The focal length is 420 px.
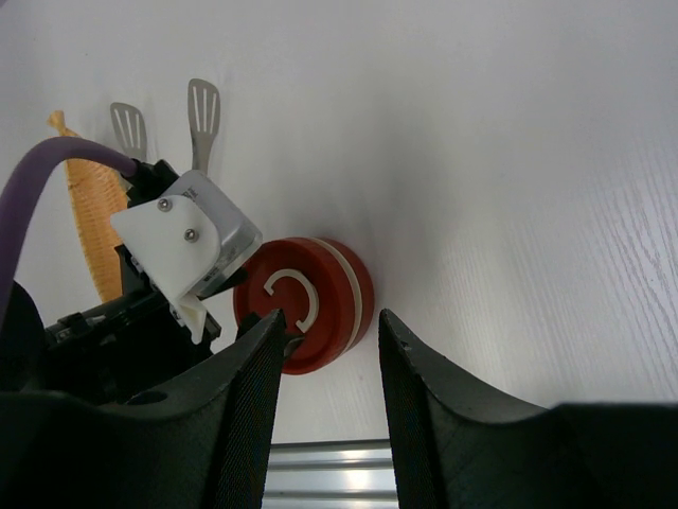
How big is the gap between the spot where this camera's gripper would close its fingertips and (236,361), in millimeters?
57

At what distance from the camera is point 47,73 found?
59.9 cm

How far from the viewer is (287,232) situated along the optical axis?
0.423 meters

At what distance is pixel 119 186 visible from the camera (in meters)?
0.506

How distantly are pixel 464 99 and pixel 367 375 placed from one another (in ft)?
0.850

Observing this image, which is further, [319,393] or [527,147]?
[319,393]

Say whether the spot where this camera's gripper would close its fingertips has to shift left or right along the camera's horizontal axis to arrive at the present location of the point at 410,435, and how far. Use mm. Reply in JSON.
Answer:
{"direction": "right", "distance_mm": 19}

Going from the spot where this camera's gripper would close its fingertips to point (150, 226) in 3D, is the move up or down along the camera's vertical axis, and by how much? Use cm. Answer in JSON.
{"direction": "up", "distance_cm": 3.3}

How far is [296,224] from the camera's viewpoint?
0.418 m

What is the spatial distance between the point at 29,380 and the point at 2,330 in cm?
1.8

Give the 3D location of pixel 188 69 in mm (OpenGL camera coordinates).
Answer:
(-173, 217, -473)

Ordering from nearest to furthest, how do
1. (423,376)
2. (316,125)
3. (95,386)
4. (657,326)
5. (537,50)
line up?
1. (423,376)
2. (95,386)
3. (657,326)
4. (537,50)
5. (316,125)

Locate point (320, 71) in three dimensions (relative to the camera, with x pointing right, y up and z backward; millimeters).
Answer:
(-18, 179, -397)

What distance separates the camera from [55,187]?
1.990ft

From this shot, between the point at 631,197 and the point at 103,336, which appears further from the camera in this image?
the point at 631,197

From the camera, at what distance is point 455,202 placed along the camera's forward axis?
1.139 ft

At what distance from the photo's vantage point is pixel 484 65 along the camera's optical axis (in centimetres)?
33.0

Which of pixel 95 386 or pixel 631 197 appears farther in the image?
pixel 631 197

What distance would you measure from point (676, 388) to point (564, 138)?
7.62 inches

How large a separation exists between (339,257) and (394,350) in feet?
0.813

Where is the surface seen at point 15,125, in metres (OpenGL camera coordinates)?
(-0.508, 0.208, -0.645)

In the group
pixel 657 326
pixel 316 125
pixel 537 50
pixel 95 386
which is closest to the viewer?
pixel 95 386

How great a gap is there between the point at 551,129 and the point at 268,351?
294 millimetres

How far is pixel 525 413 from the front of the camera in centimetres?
6.4

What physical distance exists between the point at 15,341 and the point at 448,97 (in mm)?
330

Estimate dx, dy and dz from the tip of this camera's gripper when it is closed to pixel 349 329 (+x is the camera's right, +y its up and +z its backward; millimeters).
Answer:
(12, -37, -188)

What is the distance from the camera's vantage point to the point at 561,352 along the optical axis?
317mm
